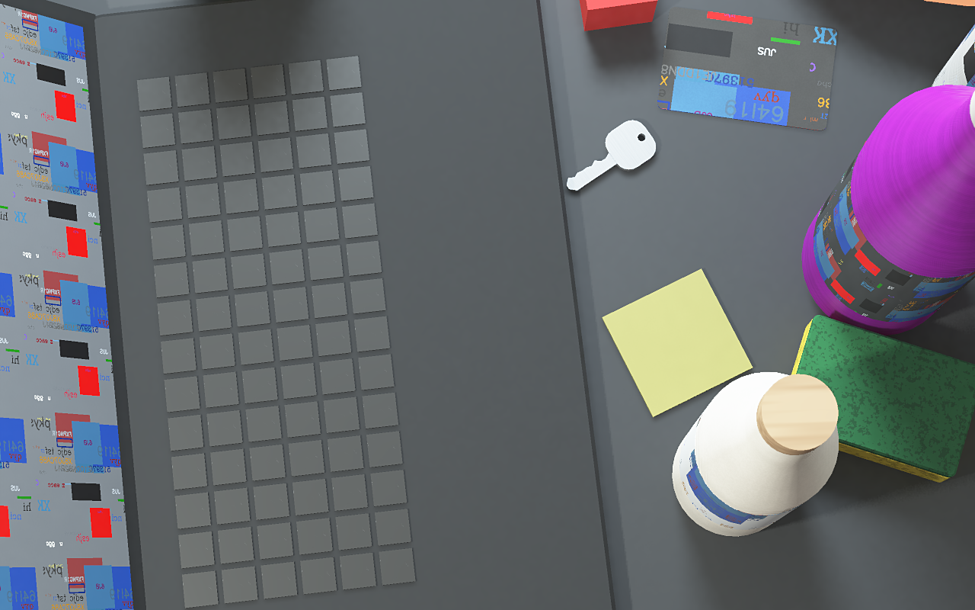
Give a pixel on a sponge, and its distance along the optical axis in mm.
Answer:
(892, 396), 1095 mm

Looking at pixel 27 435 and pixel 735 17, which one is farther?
pixel 735 17

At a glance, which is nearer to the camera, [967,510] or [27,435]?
[27,435]

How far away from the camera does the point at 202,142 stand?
3.718ft

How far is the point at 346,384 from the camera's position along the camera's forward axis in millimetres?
1111

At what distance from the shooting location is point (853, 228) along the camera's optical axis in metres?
1.00

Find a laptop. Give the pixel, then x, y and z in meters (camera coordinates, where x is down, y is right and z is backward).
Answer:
[289,313], at (0.004, -0.097, -1.117)

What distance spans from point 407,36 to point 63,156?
181 millimetres

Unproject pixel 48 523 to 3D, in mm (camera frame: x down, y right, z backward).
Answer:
(100, -201, -1045)

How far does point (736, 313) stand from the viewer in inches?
44.55

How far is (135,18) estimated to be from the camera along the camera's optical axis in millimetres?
1144

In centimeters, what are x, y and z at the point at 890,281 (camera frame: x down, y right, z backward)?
(-1.0, 17.9, -101.0)

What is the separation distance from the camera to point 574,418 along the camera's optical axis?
1110mm

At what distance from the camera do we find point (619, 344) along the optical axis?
1.13 meters

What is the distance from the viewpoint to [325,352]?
111.4 cm

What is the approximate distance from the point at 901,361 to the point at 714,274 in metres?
0.10

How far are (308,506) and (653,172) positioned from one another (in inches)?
9.43

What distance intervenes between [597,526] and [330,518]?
0.13m
